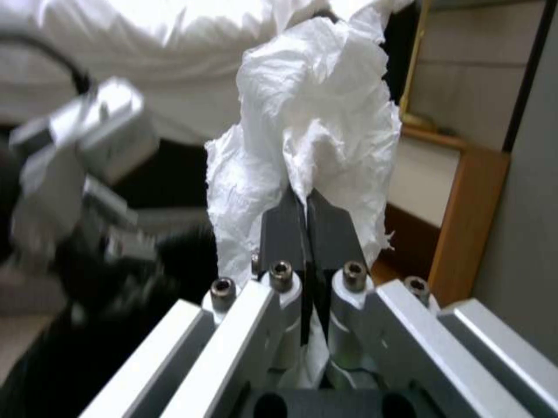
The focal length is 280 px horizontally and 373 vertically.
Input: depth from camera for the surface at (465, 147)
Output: 62.3 centimeters
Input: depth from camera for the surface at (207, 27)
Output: 60.2 centimeters
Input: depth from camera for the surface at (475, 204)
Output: 72.0 centimeters
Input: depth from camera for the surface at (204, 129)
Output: 68.3 centimeters
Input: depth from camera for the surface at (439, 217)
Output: 68.3 centimeters
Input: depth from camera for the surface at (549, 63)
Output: 74.1 centimeters
